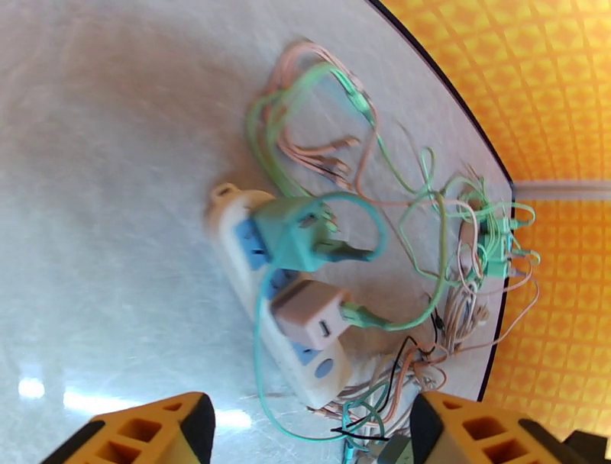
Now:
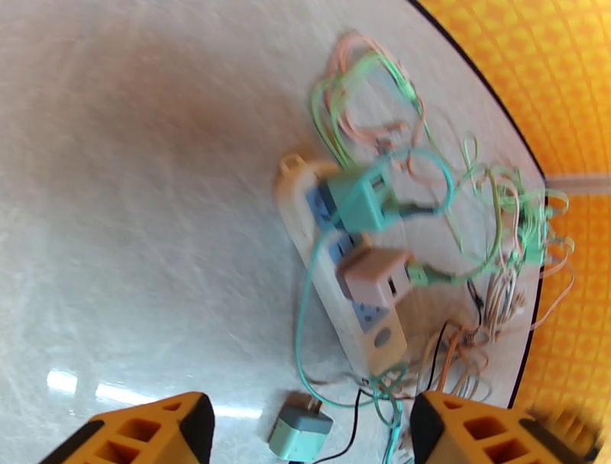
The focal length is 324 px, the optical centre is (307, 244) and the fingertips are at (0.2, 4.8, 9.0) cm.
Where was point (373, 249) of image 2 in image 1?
[312, 280]
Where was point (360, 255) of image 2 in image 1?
[296, 288]
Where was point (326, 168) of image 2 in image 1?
[258, 198]
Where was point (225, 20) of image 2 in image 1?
[160, 36]
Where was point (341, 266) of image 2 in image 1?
[275, 302]
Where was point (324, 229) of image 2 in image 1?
[255, 265]
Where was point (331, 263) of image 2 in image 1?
[264, 299]
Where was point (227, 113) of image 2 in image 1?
[157, 140]
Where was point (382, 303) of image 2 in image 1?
[314, 345]
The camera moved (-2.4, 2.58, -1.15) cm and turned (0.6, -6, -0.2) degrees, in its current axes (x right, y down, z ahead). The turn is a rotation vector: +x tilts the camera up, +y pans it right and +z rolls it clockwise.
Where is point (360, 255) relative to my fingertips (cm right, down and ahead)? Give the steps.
Same point in image 1: (296, 288)
Lens distortion: small
With the camera's turn undone = (296, 288) rotated by (-0.6, 6, 0.2) degrees = (330, 292)
Disparity in y = 292 − 255 = 37 px
Pixels from centre = 292 − 244 = 48 px
Depth = (focal length × move down − pixels from centre × move ahead) ÷ disparity = (324 × 2.58 − 48 × (-1.15)) ÷ 37 = (835.92 − (-55.2)) ÷ 37 = 891.12 ÷ 37 = 24.1 cm
Right of the camera = (x − centre x) × depth ÷ focal length = (360 − 307) × 24.1 ÷ 324 = 3.9 cm
Down from the camera = (y − centre y) × depth ÷ focal length = (255 − 244) × 24.1 ÷ 324 = 0.8 cm
Offset = (right, down, depth) − fingertips = (3.9, 0.8, 24.1) − (0.2, 4.8, 9.0) = (3.7, -4.0, 15.1) cm
Between the fingers? no
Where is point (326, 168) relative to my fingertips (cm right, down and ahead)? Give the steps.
Same point in image 1: (258, 198)
Lens distortion: small
With the camera's turn undone = (258, 198) rotated by (-0.6, 6, 0.2) degrees = (292, 202)
Disparity in x = 292 − 326 = -34 px
Pixels from centre = 292 − 307 = -15 px
Depth = (focal length × move right − pixels from centre × move ahead) ÷ disparity = (324 × (-2.4) − (-15) × (-1.15)) ÷ (-34) = (-777.6 − 17.25) ÷ (-34) = -794.85 ÷ (-34) = 23.4 cm
Right of the camera = (x − centre x) × depth ÷ focal length = (326 − 307) × 23.4 ÷ 324 = 1.4 cm
Down from the camera = (y − centre y) × depth ÷ focal length = (168 − 244) × 23.4 ÷ 324 = -5.5 cm
Offset = (right, down, depth) − fingertips = (1.4, -5.5, 23.4) − (0.2, 4.8, 9.0) = (1.2, -10.3, 14.4) cm
Between the fingers? no
